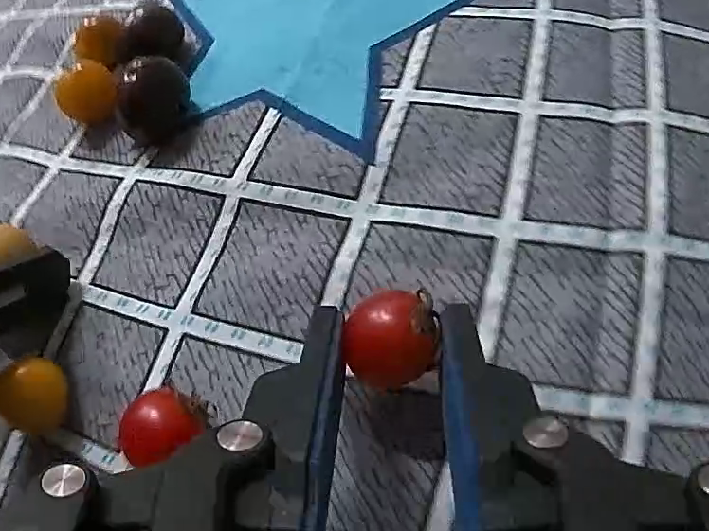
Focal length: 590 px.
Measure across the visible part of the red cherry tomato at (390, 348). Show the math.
Physical size ~ 2.0 cm
Endpoints: (390, 289), (390, 391)
Size in the image = 391 - 289 = 102 px
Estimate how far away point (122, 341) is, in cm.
14.4
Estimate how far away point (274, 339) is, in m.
0.14
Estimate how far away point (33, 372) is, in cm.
12.5
